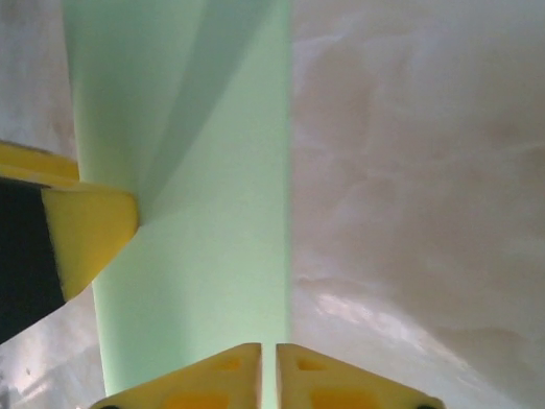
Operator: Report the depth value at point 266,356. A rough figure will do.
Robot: roughly 14 cm
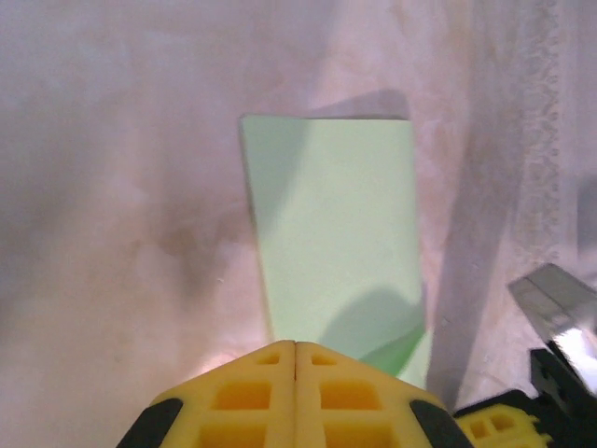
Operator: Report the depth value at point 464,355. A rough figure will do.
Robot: roughly 23 cm
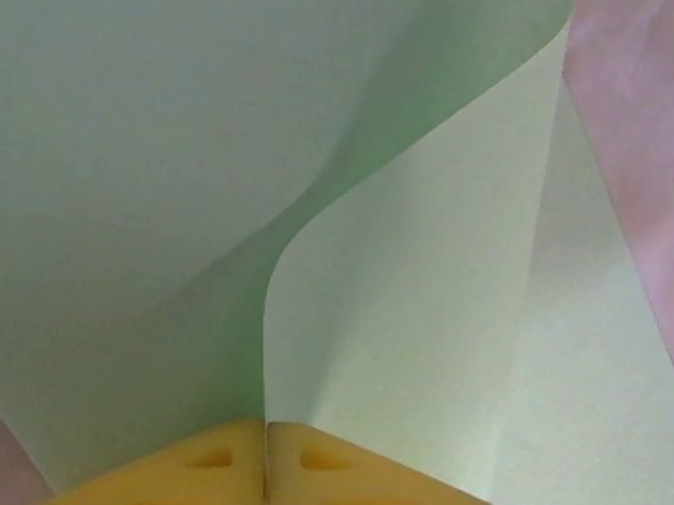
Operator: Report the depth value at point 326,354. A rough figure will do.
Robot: roughly 10 cm
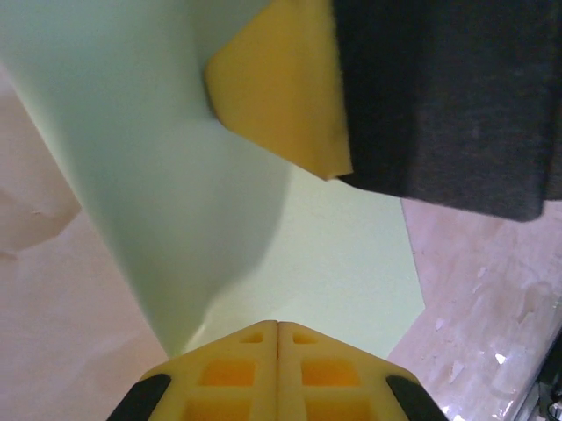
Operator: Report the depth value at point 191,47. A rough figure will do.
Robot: roughly 8 cm
